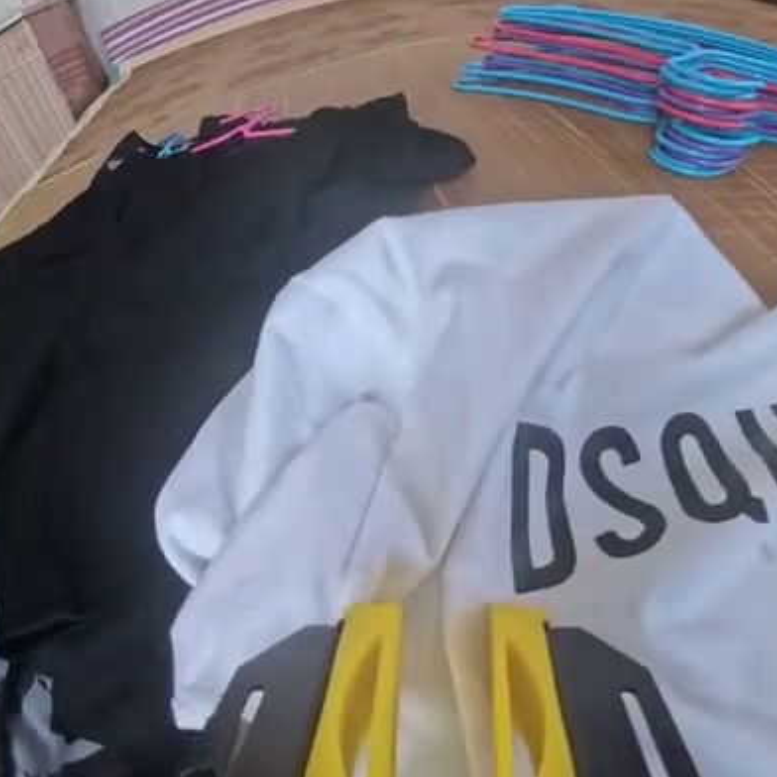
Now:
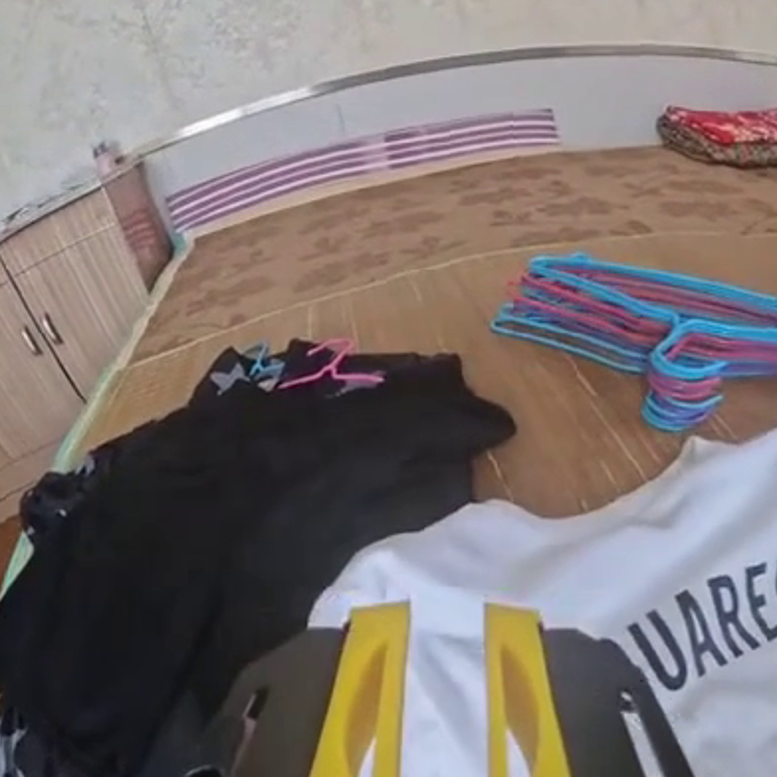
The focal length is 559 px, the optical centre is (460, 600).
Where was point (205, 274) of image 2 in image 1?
[136, 93]
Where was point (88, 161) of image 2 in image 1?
[14, 2]
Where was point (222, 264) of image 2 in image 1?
[156, 82]
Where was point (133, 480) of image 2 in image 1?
[4, 281]
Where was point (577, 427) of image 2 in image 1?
[561, 164]
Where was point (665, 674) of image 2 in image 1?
[708, 446]
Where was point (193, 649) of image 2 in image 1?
[6, 450]
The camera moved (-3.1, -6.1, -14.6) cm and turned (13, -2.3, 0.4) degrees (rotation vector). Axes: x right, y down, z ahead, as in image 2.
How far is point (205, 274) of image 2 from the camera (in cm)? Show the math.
Same point in image 1: (136, 93)
Lens distortion: too large to triangulate
Depth ≈ 115.1 cm
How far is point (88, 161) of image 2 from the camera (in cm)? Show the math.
Same point in image 1: (14, 2)
Lens distortion: too large to triangulate
Depth ≈ 111.0 cm
